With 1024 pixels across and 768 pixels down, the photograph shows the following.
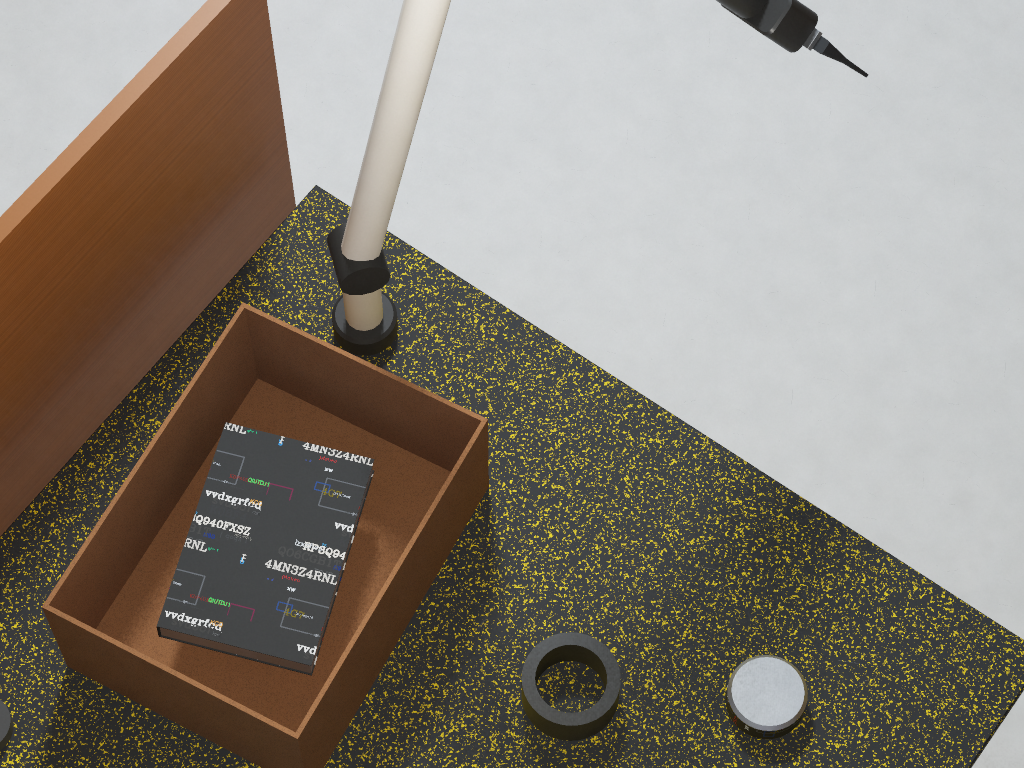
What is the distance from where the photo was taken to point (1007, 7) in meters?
3.904

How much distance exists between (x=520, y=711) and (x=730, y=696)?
0.224 meters

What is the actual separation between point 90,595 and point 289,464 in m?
0.252

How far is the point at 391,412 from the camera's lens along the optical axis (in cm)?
277.4

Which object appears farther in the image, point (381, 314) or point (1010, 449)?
point (1010, 449)

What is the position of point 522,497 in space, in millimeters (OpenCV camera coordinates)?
(12, 126, 2820)

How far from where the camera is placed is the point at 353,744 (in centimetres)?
268.9

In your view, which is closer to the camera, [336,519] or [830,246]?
[336,519]

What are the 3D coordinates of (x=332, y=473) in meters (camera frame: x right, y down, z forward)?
(-0.193, 0.096, 2.723)

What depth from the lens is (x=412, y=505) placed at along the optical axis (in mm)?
2812

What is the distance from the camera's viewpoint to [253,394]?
2874 millimetres

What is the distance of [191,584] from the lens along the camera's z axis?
2658mm

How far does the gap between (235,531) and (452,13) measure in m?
1.424

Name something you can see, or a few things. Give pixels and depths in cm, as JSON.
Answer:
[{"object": "book", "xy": [266, 549], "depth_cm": 268.0}]

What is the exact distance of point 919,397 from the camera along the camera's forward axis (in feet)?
11.807

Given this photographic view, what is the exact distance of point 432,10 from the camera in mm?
2365

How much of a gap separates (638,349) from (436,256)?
0.329m
